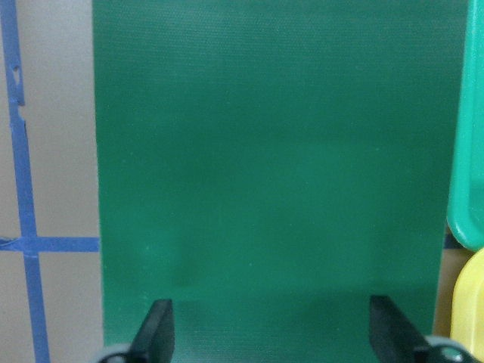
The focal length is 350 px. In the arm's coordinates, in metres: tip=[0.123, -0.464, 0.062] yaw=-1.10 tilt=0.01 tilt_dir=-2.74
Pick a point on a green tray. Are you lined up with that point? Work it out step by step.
Green tray: pixel (466, 200)
Going straight down, the gripper lands at: (270, 310)
Error right in the image ≈ 0.114 m
Error up in the image ≈ 0.043 m
Image right, in the arm's axes = (cos(yaw), sin(yaw)) = (cos(-1.10), sin(-1.10)) = (0.454, -0.891)
Image up, in the arm's axes = (-sin(yaw), cos(yaw)) = (0.891, 0.454)
Move = error right × image right + error up × image up = 0.114 × (0.454, -0.891) + 0.043 × (0.891, 0.454) = (0.090, -0.082) m
Goal = tip + move = (0.123, -0.464) + (0.090, -0.082) = (0.213, -0.546) m
Length of the move = √(0.090² + (-0.082)²) = 0.122 m
Lined up (within 0.02 m)? 0.122 ≥ 0.02, so no
